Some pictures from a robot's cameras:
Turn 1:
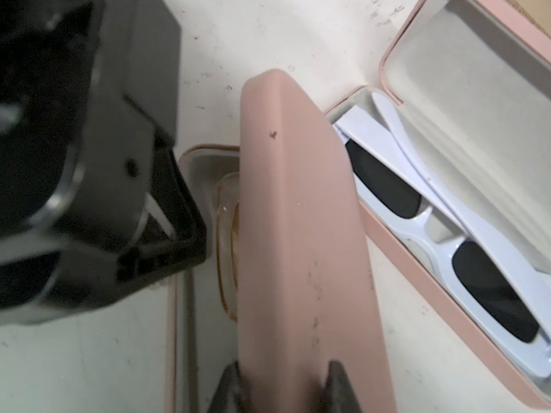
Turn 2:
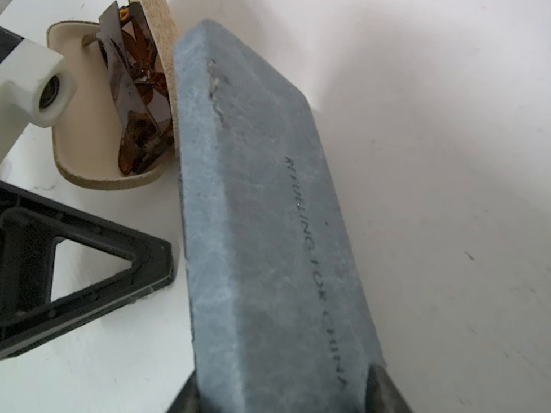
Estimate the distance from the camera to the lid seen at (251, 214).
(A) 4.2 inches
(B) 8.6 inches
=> (A) 4.2 inches
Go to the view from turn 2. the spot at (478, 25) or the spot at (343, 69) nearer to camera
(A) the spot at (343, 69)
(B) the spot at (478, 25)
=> (B) the spot at (478, 25)
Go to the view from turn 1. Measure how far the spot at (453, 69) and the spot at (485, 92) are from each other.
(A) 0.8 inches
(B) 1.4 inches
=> (A) 0.8 inches
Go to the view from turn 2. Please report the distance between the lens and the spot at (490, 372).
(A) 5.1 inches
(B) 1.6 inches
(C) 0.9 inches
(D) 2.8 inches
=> (A) 5.1 inches
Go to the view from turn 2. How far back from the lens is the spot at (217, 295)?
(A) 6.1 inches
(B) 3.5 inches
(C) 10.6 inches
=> (B) 3.5 inches
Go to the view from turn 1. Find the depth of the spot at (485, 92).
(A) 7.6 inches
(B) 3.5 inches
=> (A) 7.6 inches
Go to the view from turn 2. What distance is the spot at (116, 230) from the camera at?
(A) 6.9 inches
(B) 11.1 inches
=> (A) 6.9 inches
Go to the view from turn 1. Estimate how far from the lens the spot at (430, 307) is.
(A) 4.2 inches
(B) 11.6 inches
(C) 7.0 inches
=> (C) 7.0 inches
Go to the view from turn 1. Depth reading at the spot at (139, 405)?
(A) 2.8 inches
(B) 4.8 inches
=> (B) 4.8 inches
